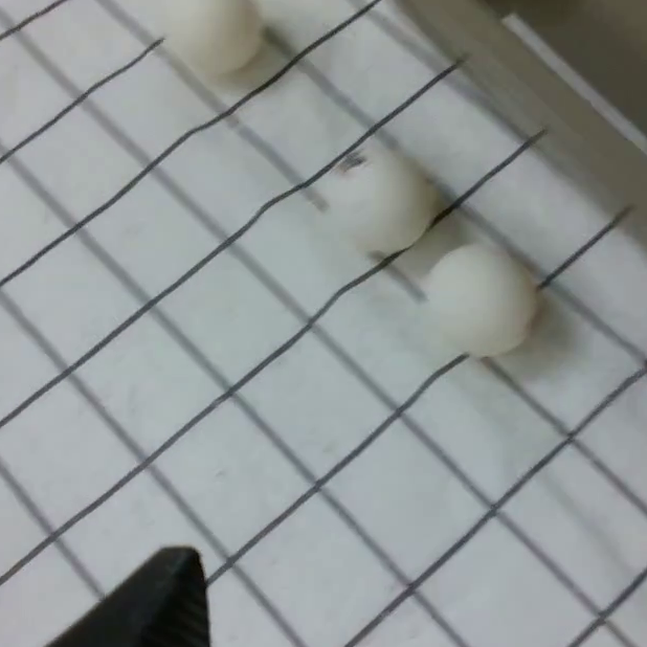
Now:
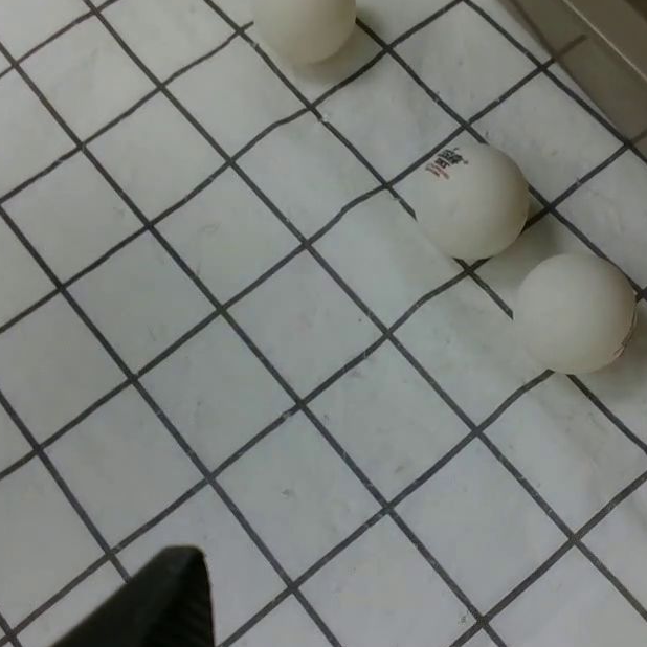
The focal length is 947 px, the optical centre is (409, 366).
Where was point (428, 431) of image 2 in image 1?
[352, 414]
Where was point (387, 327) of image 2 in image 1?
[310, 317]
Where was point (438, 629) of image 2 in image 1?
[369, 597]
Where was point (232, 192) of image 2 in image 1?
[153, 195]
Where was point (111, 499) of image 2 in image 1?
[52, 486]
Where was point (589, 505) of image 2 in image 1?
[506, 478]
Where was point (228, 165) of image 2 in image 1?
[149, 171]
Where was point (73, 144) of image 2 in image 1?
out of view
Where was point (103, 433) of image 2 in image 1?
[40, 428]
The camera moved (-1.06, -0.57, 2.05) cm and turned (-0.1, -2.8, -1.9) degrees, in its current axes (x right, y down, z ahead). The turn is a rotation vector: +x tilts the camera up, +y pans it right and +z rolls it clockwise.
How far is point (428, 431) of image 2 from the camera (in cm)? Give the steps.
In image 1: (352, 414)
Lens distortion: small
With the camera's turn undone = (352, 414) rotated by (0.1, 2.8, 1.9) degrees = (397, 411)
Disparity in x = 397 - 428 = -31 px
Pixels from centre = 397 - 409 = -12 px
Depth = (focal length * move right - pixels from centre * move ahead) / disparity = (947 * (-1.06) - (-12) * 2.05) / (-31) = (-1003.82 - (-24.6)) / (-31) = -979.22 / (-31) = 31.6 cm
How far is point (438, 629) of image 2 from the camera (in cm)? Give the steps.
In image 1: (369, 597)
Lens distortion: small
With the camera's turn undone = (369, 597) rotated by (0.1, 2.8, 1.9) degrees = (408, 594)
Disparity in y = 594 - 629 = -35 px
Pixels from centre = 594 - 366 = 228 px
Depth = (focal length * move down - pixels from centre * move ahead) / disparity = (947 * (-0.57) - 228 * 2.05) / (-35) = (-539.79 - 467.4) / (-35) = -1007.19 / (-35) = 28.8 cm
